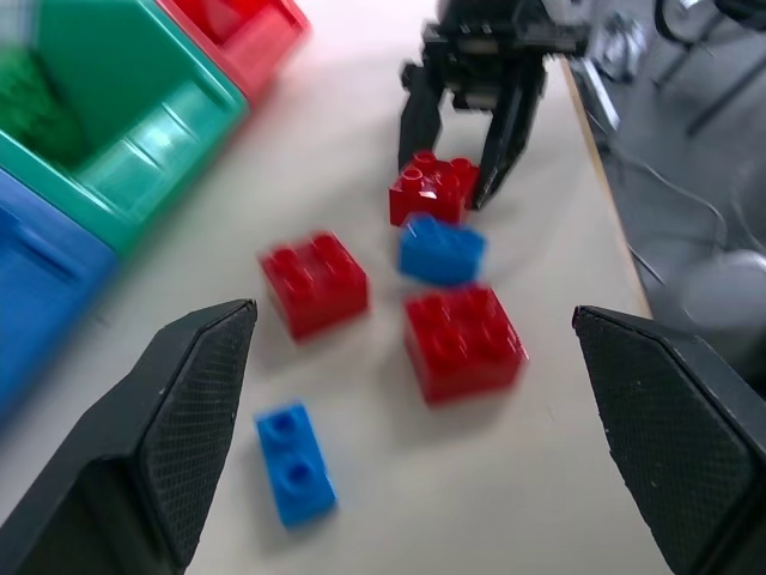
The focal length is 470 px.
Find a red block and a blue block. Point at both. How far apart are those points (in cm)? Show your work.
Red block: pixel (461, 340), depth ≈ 15.6 cm
Blue block: pixel (304, 494), depth ≈ 13.0 cm
Gap across the image ≈ 6.2 cm
Depth gap = 15.6 − 13.0 = 2.6 cm
Straight-line distance = √(gap across the image² + depth gap²) = √(6.2² + 2.6²) = 6.7 cm
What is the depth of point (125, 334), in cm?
17.9
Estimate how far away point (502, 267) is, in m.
0.192
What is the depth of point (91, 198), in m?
0.169
